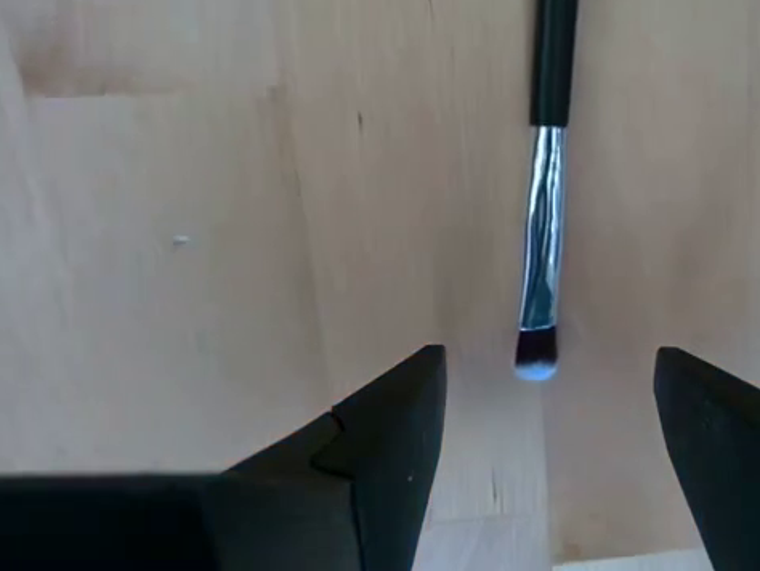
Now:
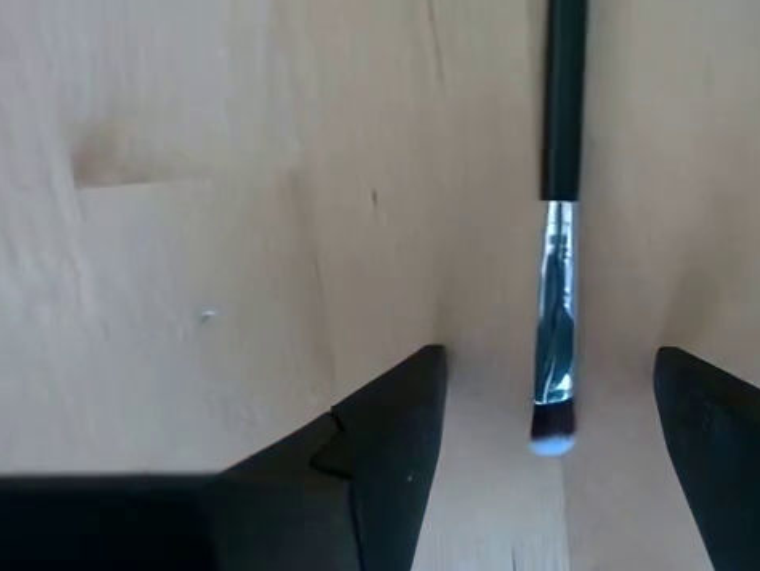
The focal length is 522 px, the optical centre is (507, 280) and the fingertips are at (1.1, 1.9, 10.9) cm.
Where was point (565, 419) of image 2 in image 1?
[548, 346]
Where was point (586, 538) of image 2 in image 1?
[564, 461]
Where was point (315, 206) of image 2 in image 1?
[295, 127]
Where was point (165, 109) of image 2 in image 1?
[127, 13]
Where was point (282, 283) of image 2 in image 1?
[261, 207]
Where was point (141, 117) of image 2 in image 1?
[99, 22]
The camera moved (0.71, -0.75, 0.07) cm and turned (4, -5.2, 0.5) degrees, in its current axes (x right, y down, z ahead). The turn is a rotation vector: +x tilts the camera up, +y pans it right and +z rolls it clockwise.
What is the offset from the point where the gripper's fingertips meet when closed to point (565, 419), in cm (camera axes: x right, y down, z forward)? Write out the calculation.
Same point in image 1: (548, 346)
Lens distortion: small
Corrected for the turn = (548, 346) rotated by (-4, 5.2, -0.5) degrees = (598, 384)
Shift in y = 384 - 419 = -35 px
Pixels from centre = 384 - 280 = 104 px
Depth = (focal length · move down - pixels from centre · move ahead) / shift = (522 · (-0.75) - 104 · 0.07) / (-35) = (-391.5 - 7.28) / (-35) = -398.78 / (-35) = 11.4 cm
Right of the camera = (x - centre x) · depth / focal length = (565 - 507) · 11.4 / 522 = 1.3 cm
Down from the camera = (y - centre y) · depth / focal length = (419 - 280) · 11.4 / 522 = 3.0 cm
From the fingertips = (right, down, depth) - fingertips = (1.3, 3.0, 11.4) - (1.1, 1.9, 10.9) = (0.2, 1.1, 0.5) cm
Between the fingers? maybe
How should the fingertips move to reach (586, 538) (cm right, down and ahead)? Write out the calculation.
Same point in image 1: (564, 461)
Lens distortion: small
Corrected for the turn = (564, 461) rotated by (-4, 5.2, -0.5) degrees = (617, 505)
Shift in y = 505 - 538 = -33 px
Pixels from centre = 505 - 280 = 225 px
Depth = (focal length · move down - pixels from centre · move ahead) / shift = (522 · (-0.75) - 225 · 0.07) / (-33) = (-391.5 - 15.75) / (-33) = -407.25 / (-33) = 12.3 cm
Right of the camera = (x - centre x) · depth / focal length = (586 - 507) · 12.3 / 522 = 1.9 cm
Down from the camera = (y - centre y) · depth / focal length = (538 - 280) · 12.3 / 522 = 6.1 cm
From the fingertips = (right, down, depth) - fingertips = (1.9, 6.1, 12.3) - (1.1, 1.9, 10.9) = (0.8, 4.2, 1.4) cm
Between the fingers? no
